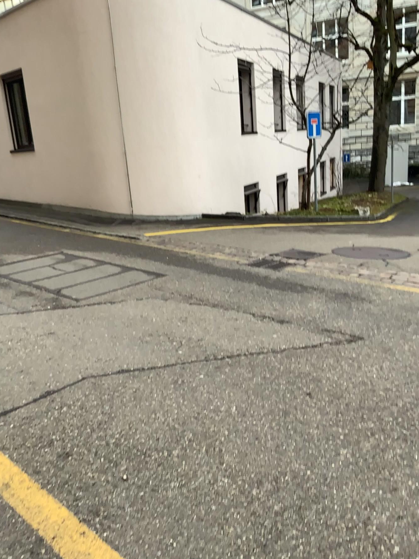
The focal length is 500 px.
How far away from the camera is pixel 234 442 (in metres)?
2.53

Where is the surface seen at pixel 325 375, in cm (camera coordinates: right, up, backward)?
(74, -61, -321)

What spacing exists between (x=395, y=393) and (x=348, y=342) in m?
0.77

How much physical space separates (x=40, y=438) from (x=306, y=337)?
2.03 meters

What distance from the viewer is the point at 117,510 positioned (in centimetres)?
210

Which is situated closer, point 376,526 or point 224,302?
point 376,526

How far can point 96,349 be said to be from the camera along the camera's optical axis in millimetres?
3707

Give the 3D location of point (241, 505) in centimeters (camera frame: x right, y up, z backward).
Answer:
(13, -94, -209)

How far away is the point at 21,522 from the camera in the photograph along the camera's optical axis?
2046mm

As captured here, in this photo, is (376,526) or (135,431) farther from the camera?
(135,431)

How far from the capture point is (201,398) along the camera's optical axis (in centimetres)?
297

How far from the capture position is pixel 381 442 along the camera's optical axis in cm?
248

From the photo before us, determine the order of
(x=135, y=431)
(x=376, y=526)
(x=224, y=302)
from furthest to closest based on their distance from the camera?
1. (x=224, y=302)
2. (x=135, y=431)
3. (x=376, y=526)

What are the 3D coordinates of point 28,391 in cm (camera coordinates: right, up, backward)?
(-113, -70, -314)

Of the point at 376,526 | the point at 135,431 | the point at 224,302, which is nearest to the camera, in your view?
the point at 376,526

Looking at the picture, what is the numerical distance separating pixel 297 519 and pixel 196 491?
446 mm

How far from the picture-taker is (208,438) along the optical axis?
258cm

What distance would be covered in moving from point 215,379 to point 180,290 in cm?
185

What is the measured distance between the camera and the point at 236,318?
4.19 meters

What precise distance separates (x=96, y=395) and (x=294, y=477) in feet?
4.39

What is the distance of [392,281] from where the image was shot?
498cm

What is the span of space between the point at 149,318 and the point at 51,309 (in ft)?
3.27
